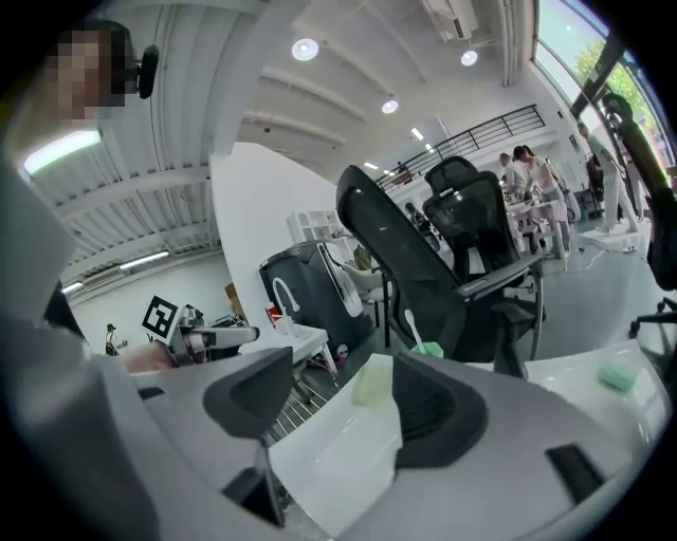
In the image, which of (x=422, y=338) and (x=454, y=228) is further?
(x=454, y=228)

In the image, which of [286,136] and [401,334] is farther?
[286,136]

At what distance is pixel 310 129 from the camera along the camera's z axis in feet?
14.620

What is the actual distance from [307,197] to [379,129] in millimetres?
4790

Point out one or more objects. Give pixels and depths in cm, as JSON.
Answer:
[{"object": "cup", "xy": [430, 349], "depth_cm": 29.6}]

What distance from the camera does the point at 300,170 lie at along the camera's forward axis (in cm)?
293.0

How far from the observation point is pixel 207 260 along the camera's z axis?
3503 mm

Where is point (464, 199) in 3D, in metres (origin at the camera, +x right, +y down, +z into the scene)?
(0.642, -0.375, 0.662)

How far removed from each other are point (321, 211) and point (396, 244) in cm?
280.4

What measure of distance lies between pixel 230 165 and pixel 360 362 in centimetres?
231.9

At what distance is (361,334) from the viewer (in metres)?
1.447

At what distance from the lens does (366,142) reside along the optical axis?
5183mm

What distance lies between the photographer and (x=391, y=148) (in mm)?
4911

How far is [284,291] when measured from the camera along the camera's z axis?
1.263m

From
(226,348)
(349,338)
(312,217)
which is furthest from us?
(312,217)

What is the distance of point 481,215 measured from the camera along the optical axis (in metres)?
0.635

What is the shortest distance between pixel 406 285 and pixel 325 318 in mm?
849

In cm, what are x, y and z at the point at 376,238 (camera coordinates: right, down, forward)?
(10.8, -10.2, 47.7)
